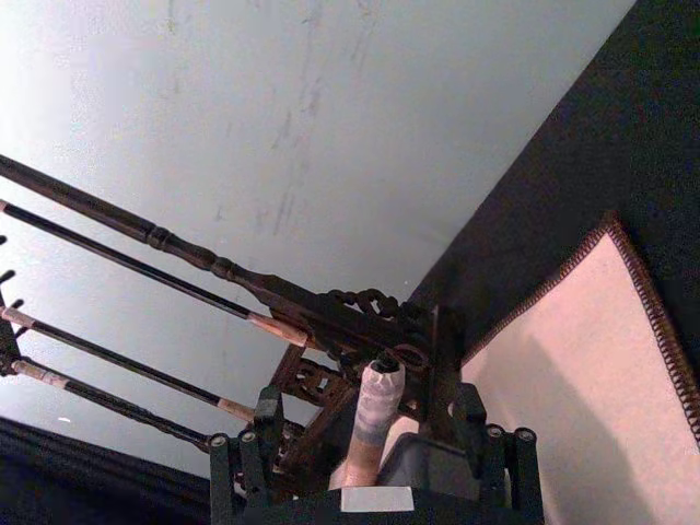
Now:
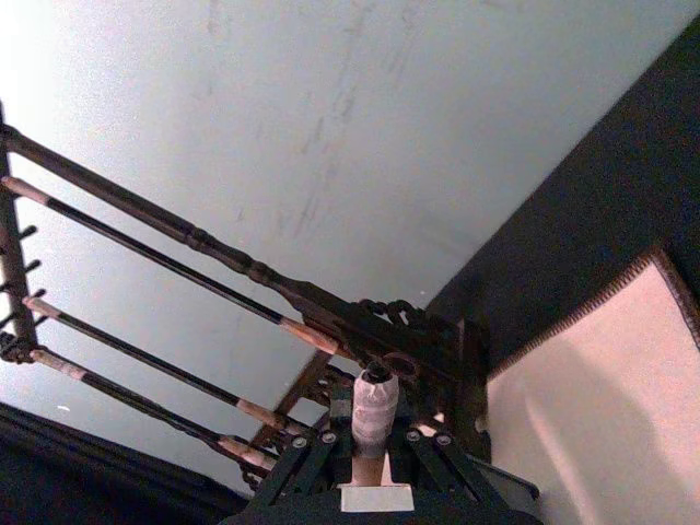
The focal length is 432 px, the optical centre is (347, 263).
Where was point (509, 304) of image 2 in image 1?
[482, 288]
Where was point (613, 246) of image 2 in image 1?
[574, 222]
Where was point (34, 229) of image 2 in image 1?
[4, 238]
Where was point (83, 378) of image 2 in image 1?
[66, 387]
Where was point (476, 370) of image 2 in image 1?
[450, 355]
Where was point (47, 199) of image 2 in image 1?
[4, 206]
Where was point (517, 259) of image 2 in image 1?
[490, 243]
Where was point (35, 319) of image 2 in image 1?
[15, 331]
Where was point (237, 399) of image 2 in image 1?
[218, 399]
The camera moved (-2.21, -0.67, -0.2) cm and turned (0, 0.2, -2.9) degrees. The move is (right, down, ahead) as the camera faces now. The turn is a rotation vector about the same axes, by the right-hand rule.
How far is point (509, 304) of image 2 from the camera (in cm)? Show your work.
Match in image 1: (482, 288)
Lens distortion: small
Without the rotation = (482, 288) rotated by (0, -0.2, 2.9) degrees = (479, 295)
Disparity in x = 479 − 509 = -30 px
Pixels from centre = 479 − 347 = 132 px
Depth = (focal length × move right − pixels from centre × move ahead) / disparity = (432 × (-2.21) − 132 × (-0.2)) / (-30) = (-954.72 − (-26.4)) / (-30) = -928.32 / (-30) = 30.9 cm
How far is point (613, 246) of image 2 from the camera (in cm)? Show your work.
Match in image 1: (574, 222)
Lens distortion: small
Without the rotation = (574, 222) rotated by (0, -0.2, 2.9) degrees = (574, 234)
Disparity in x = 574 − 613 = -39 px
Pixels from centre = 574 − 347 = 227 px
Depth = (focal length × move right − pixels from centre × move ahead) / disparity = (432 × (-2.21) − 227 × (-0.2)) / (-39) = (-954.72 − (-45.4)) / (-39) = -909.32 / (-39) = 23.3 cm
